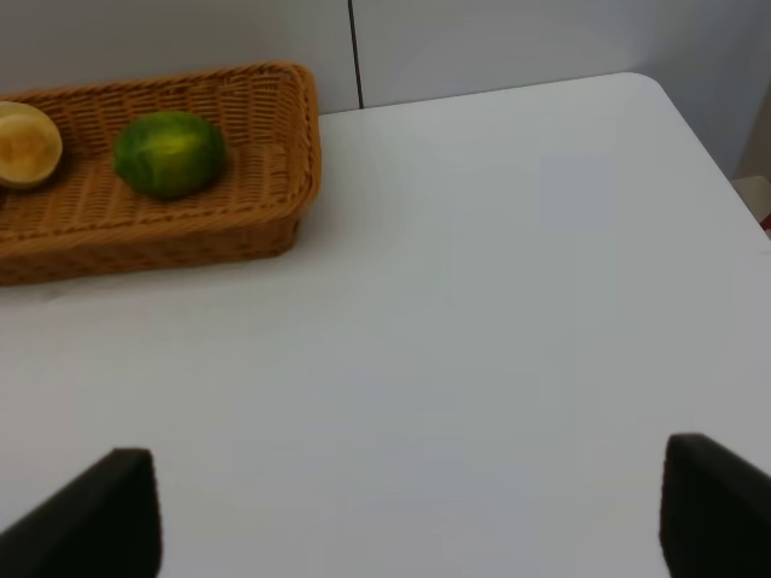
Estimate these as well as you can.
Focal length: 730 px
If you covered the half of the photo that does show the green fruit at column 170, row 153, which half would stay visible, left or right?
right

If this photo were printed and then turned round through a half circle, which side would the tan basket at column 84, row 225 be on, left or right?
right

